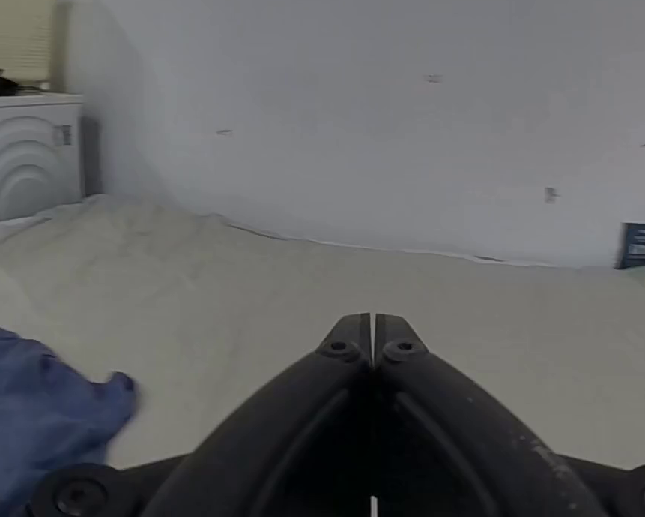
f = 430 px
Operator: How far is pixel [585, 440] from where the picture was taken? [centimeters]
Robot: It's 44.6cm away.
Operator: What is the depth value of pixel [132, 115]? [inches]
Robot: I'd say 56.5in.
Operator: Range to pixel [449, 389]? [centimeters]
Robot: Pixel [449, 389] sits about 8.1cm away.
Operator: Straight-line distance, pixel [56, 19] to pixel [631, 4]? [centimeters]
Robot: Estimated: 219.3cm.
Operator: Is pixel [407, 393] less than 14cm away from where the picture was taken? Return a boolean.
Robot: True
